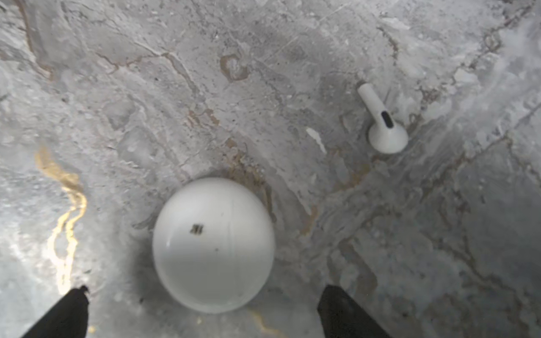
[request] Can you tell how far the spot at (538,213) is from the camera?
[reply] 17.8 cm
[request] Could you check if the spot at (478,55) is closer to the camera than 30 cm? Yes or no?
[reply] Yes
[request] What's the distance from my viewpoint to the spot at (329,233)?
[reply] 14.5 cm
